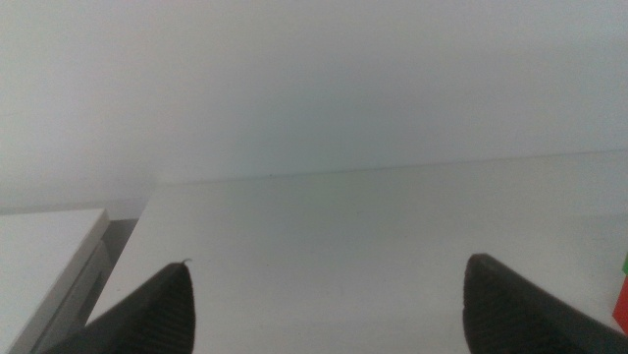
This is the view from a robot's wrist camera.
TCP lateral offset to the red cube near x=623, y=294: 0.26 m right.
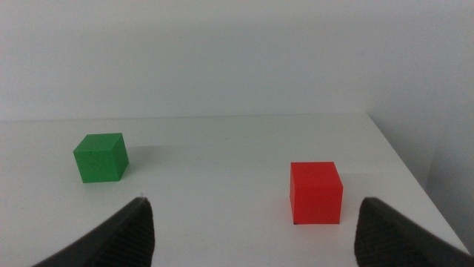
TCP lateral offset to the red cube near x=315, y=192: 0.07 m right.
